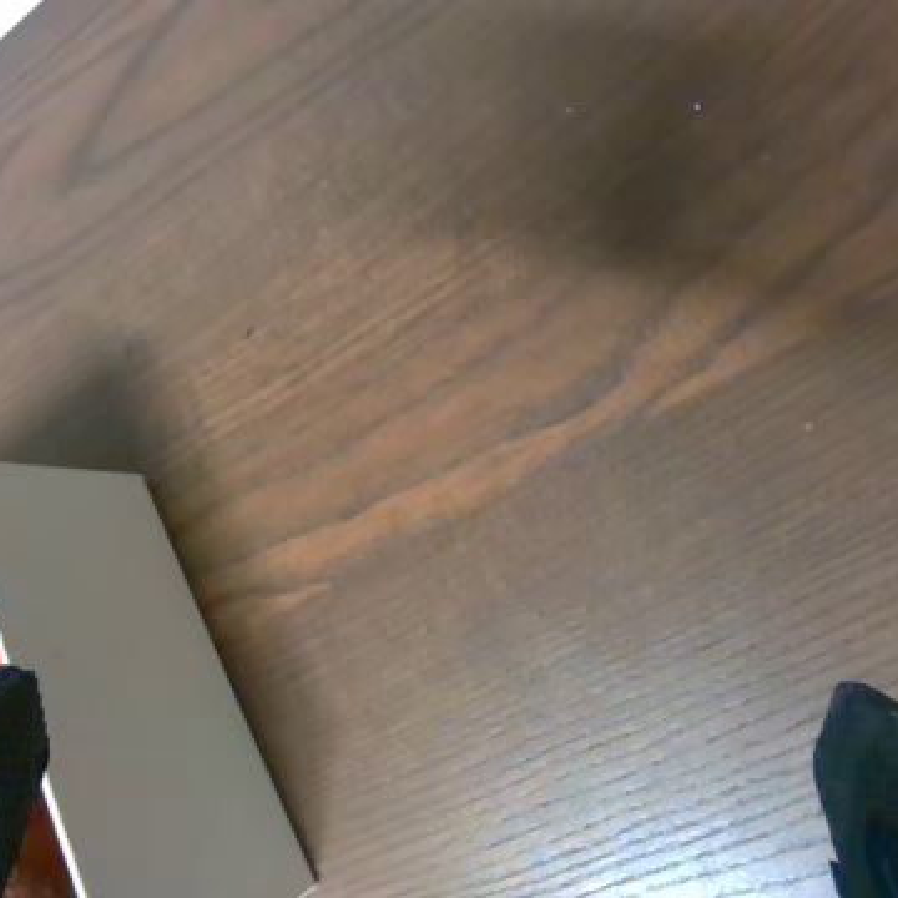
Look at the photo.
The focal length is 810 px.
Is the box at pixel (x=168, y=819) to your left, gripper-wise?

yep

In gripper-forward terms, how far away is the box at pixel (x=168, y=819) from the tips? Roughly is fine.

12cm

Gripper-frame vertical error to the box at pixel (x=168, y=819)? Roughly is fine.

down: 15cm

